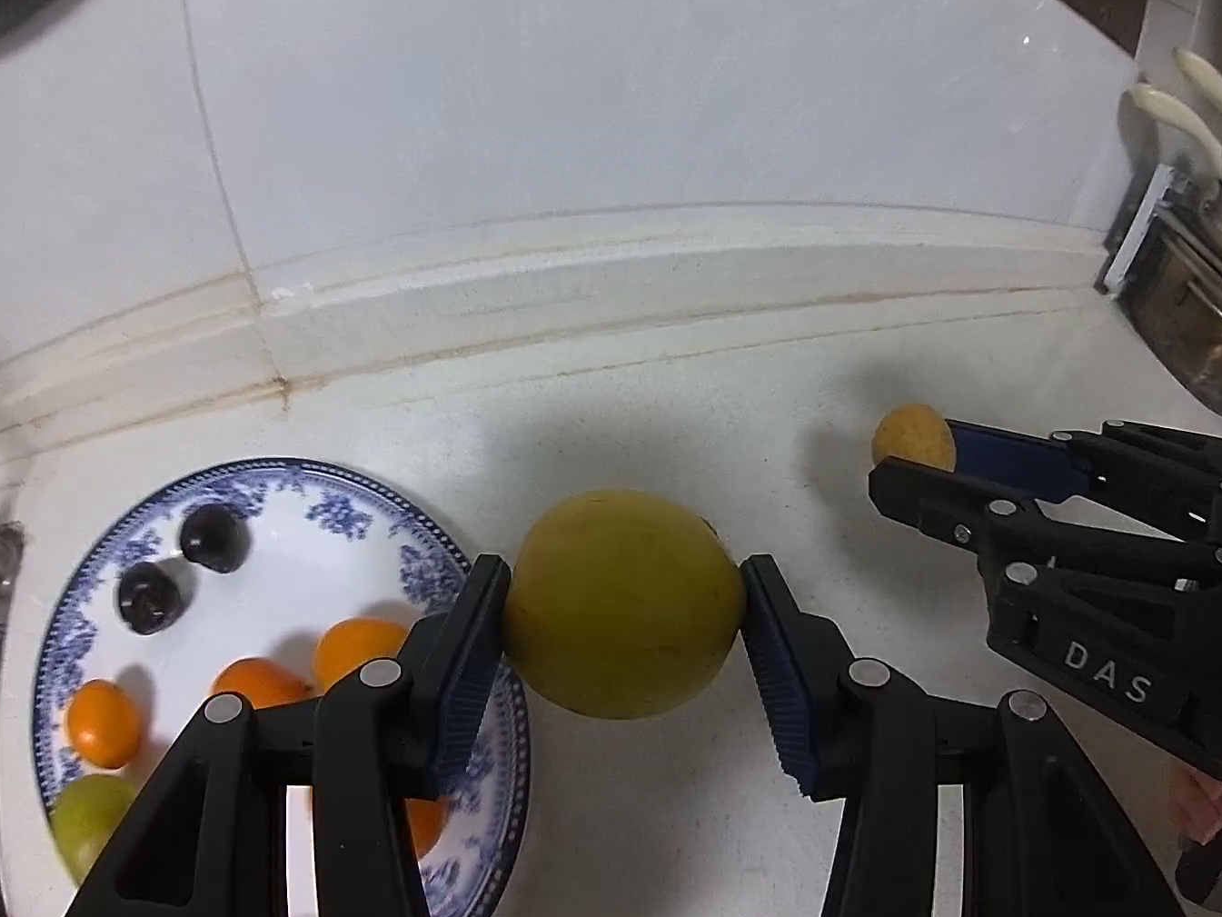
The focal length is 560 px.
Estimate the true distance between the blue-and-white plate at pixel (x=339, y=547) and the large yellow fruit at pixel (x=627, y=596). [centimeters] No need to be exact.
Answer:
Approximately 14cm.
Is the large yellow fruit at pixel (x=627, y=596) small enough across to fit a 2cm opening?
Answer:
no
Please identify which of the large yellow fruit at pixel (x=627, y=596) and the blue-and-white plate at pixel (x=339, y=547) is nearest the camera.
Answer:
The large yellow fruit sits closer.
